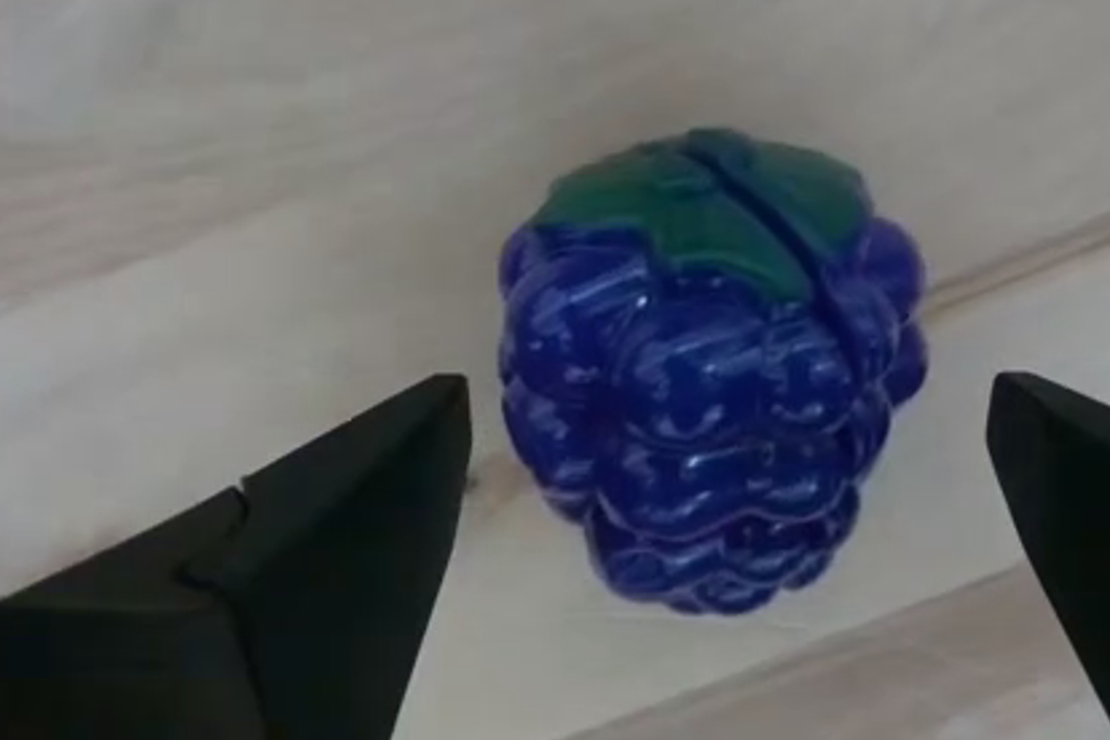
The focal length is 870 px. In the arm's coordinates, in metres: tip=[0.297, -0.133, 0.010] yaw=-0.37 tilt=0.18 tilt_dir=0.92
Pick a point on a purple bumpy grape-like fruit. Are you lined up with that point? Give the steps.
Purple bumpy grape-like fruit: pixel (714, 344)
Going straight down, the gripper lands at: (738, 418)
Offset right in the picture ≈ -0.006 m
Offset up in the picture ≈ 0.016 m
Picture right, in the arm's axes = (cos(yaw), sin(yaw)) = (cos(-0.37), sin(-0.37)) = (0.932, -0.362)
Picture up, in the arm's axes = (-sin(yaw), cos(yaw)) = (0.362, 0.932)
Move = offset right × picture right + offset up × picture up = -0.006 × (0.932, -0.362) + 0.016 × (0.362, 0.932) = (0.000, 0.017) m
New position = tip + move = (0.297, -0.133) + (0.000, 0.017) = (0.297, -0.116) m
Length of the move = √(0.000² + 0.017²) = 0.017 m
Lined up (within 0.02 m)? 0.017 < 0.02, so yes
